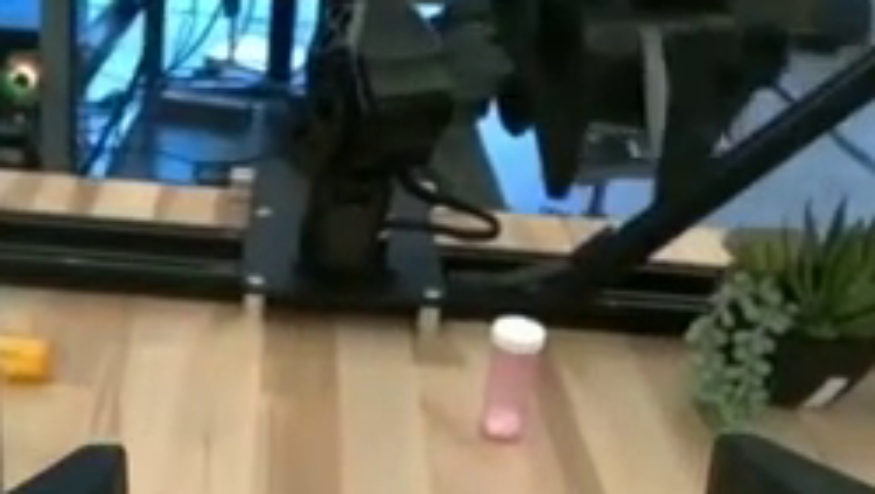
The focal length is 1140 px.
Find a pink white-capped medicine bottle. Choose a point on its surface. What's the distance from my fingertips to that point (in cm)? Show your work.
Where the fingertips would meet: at (417, 493), depth ≈ 11.0 cm
Pink white-capped medicine bottle: at (516, 338), depth ≈ 58.1 cm
Ahead = object depth - fingertip depth = 58.1 - 11.0 = 47.1 cm
Right of the fingertips ≈ 9.4 cm
Down from the fingertips ≈ 0.3 cm
Straight-line distance = sqrt(ahead^2 + right^2 + down^2) = sqrt(47.1^2 + 9.4^2 + 0.3^2) = 48.0 cm
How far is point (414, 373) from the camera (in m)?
0.653
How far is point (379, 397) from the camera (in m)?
0.625
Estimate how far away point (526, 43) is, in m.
0.509
